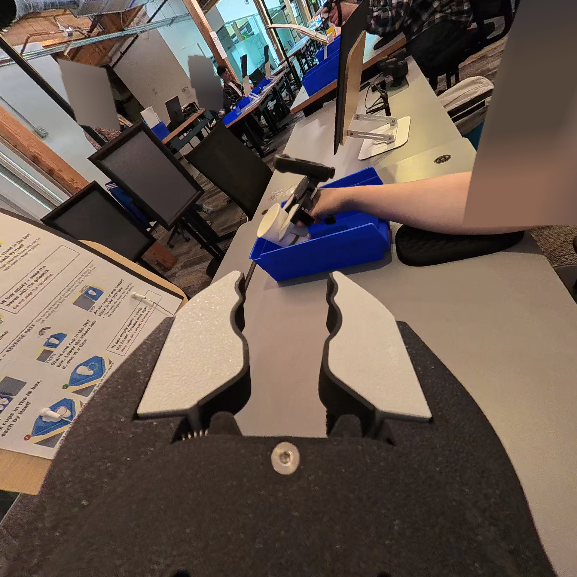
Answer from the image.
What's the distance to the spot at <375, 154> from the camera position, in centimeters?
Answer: about 85.6 centimeters
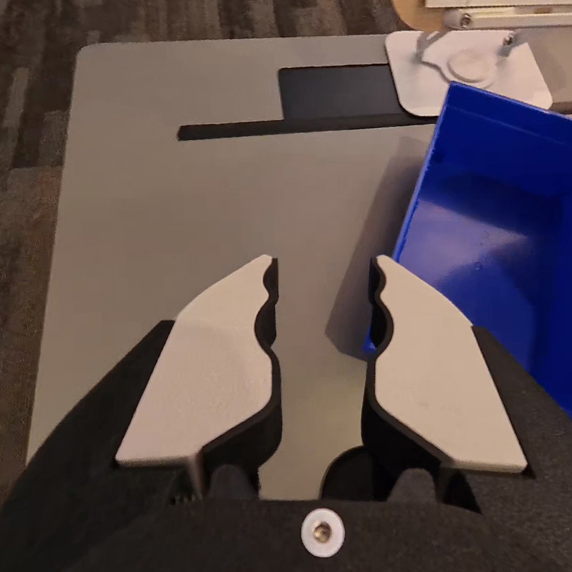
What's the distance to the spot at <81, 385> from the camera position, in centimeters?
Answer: about 37.0 centimeters
